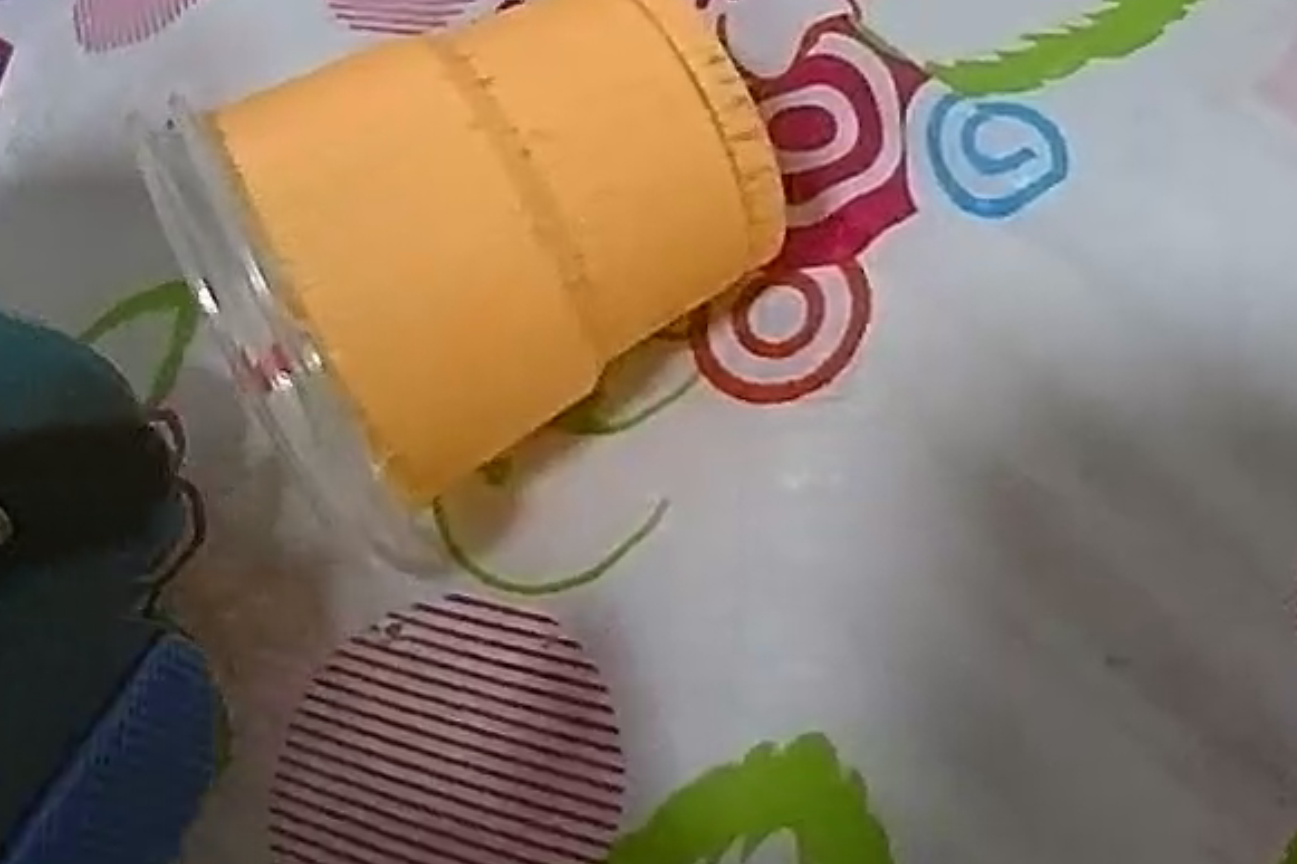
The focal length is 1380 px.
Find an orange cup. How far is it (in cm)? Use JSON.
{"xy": [425, 242], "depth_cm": 17.3}
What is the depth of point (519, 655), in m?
0.197
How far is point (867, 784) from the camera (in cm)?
17.5
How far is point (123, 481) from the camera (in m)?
0.177
